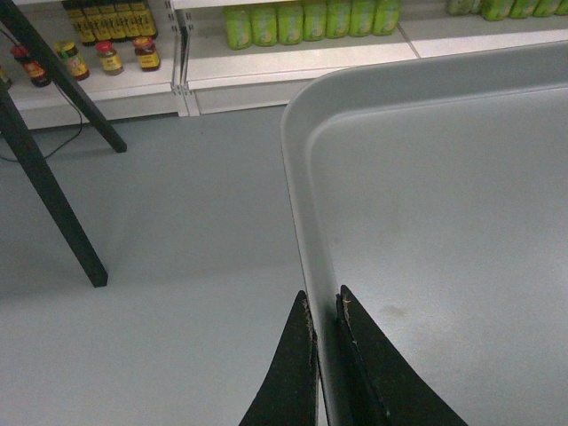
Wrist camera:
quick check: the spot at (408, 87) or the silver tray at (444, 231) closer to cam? Closer: the silver tray at (444, 231)
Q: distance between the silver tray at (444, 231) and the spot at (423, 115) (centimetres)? About 5.5 centimetres.
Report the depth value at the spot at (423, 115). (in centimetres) About 14.6 centimetres.
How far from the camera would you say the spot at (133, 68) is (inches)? Depth: 54.6 inches.
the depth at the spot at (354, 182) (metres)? Around 0.129 metres.
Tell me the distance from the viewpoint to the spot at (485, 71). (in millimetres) About 145 millimetres.
